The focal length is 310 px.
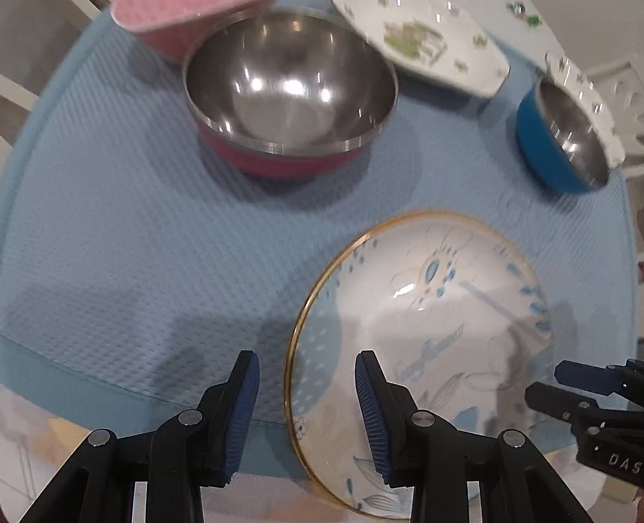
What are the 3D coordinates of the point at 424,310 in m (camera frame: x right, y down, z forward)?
(0.060, 0.028, 0.172)

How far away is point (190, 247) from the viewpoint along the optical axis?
0.544 ft

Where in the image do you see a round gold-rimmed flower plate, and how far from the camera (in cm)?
(430, 327), 17.2 cm

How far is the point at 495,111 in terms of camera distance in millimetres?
228

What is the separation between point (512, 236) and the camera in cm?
20.5

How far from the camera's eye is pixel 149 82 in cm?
17.6

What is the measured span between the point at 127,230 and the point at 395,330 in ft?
0.549

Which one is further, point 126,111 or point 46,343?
point 126,111

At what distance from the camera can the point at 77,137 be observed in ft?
0.526

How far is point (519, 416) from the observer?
170 mm

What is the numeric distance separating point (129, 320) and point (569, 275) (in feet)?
1.111

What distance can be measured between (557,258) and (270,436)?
0.261 metres

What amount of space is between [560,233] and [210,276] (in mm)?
283

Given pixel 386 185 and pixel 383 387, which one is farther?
pixel 386 185

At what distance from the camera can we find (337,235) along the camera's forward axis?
182mm

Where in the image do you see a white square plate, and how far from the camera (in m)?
(420, 33), 0.230 m

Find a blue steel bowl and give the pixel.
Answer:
(562, 139)

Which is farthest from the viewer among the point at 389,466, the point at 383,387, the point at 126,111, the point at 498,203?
the point at 498,203

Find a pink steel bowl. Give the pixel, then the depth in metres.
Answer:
(290, 94), 0.190 metres

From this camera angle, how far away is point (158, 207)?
16.5 cm

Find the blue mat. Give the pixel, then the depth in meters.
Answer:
(131,246), 0.159 meters

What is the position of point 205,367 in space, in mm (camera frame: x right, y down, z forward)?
(-64, 58, 157)
